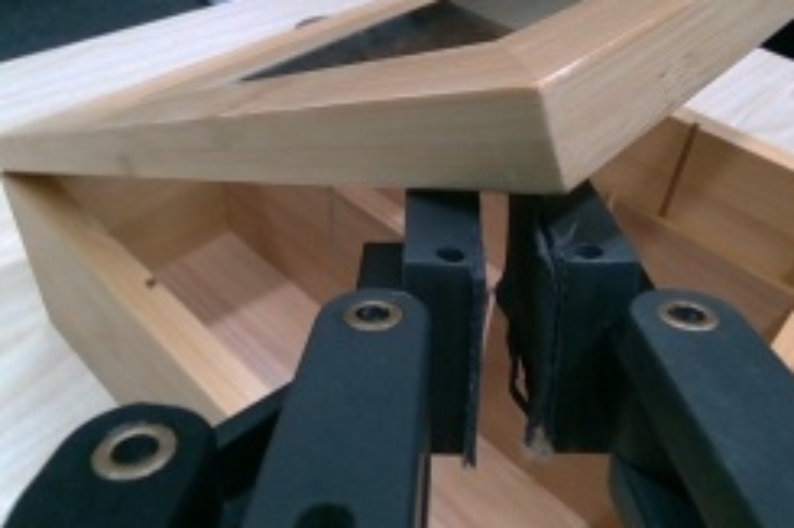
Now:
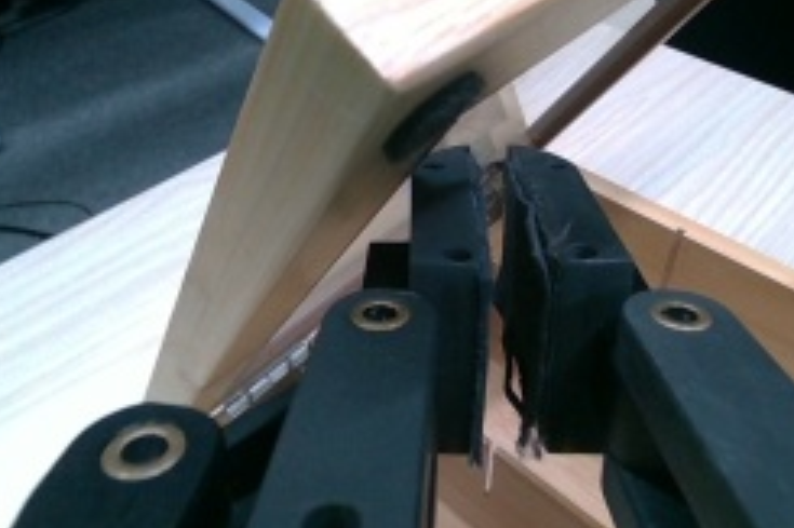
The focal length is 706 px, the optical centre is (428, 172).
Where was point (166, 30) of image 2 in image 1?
[132, 1]
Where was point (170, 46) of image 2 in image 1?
[133, 17]
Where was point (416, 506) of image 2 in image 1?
on the gripper
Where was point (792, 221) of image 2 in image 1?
hidden
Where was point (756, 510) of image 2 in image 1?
on the gripper
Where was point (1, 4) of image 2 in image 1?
out of view
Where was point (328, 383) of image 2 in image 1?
on the gripper
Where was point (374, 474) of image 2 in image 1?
on the gripper
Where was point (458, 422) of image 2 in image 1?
on the gripper
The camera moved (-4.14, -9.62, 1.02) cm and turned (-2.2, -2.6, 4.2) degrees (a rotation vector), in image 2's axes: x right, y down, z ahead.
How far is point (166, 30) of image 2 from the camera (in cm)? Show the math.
Match in image 1: (132, 1)
Lens distortion: small
Without the rotation = (132, 1) rotated by (2.2, 2.6, -4.2) degrees = (154, -4)
Parallax in y = -4 − 30 = -34 px
Pixels from centre = -4 − 172 = -176 px
Depth = (focal length × move down − pixels from centre × move ahead) / parallax = (706 × (-9.62) − (-176) × 1.02) / (-34) = (-6791.72 − (-179.52)) / (-34) = -6612.2 / (-34) = 194.5 cm
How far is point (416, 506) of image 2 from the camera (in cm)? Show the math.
Match in image 1: it moves with the camera, so can't triangulate
Depth by eye ≈ 4.9 cm
